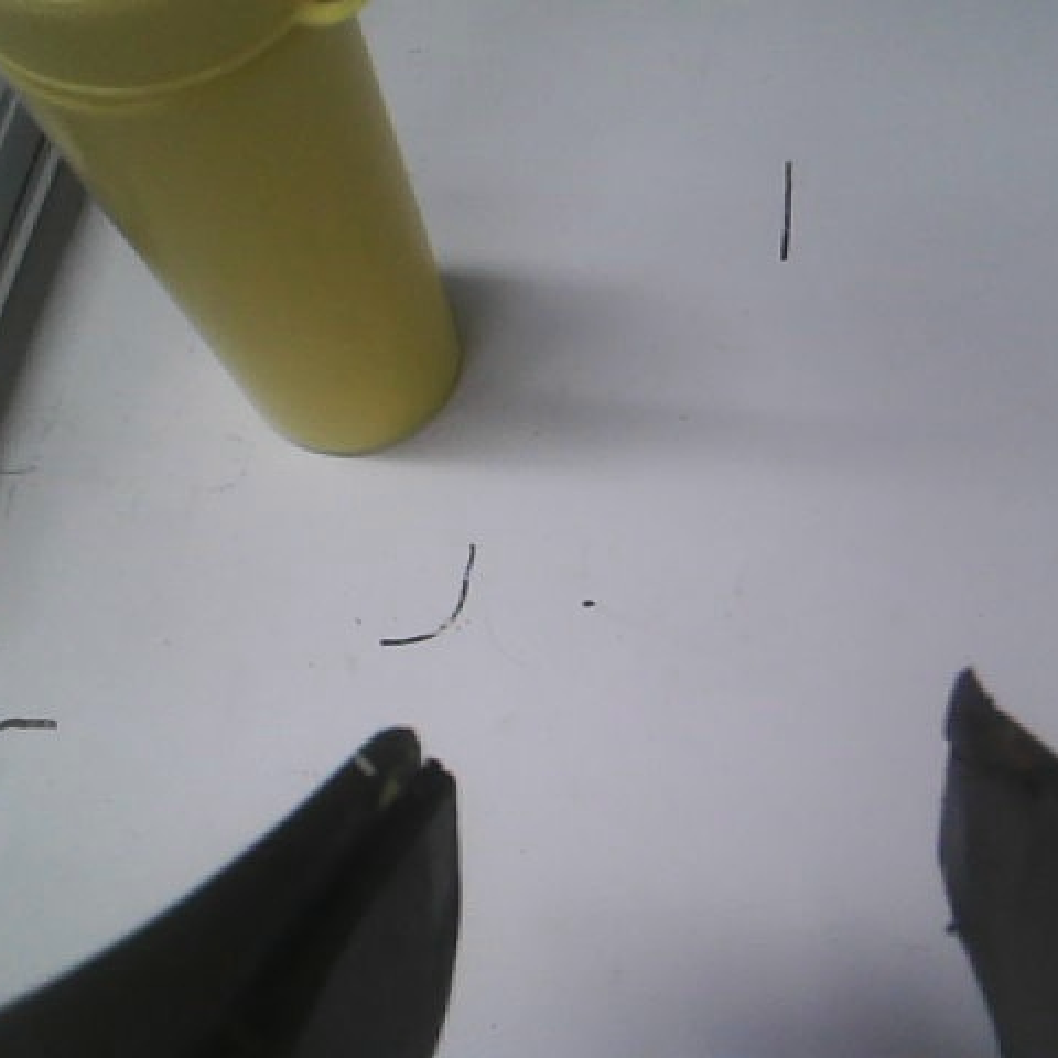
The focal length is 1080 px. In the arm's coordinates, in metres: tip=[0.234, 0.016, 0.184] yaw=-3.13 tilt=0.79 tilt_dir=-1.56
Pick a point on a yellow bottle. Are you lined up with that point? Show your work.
Yellow bottle: at (221, 122)
Spot straight below the gripper: (699, 919)
Error right in the image ≈ -0.082 m
Error up in the image ≈ 0.123 m
Image right, in the arm's axes = (cos(yaw), sin(yaw)) = (cos(-3.13), sin(-3.13)) = (-1.000, -0.012)
Image up, in the arm's axes = (-sin(yaw), cos(yaw)) = (0.012, -1.000)
Move = error right · image right + error up · image up = -0.082 · (-1.000, -0.012) + 0.123 · (0.012, -1.000) = (0.083, -0.122) m
Goal = tip + move = (0.234, 0.016) + (0.083, -0.122) = (0.317, -0.106) m
Distance to move = √(0.083² + (-0.122)²) = 0.148 m
Lined up (within 0.02 m)? 0.148 ≥ 0.02, so no
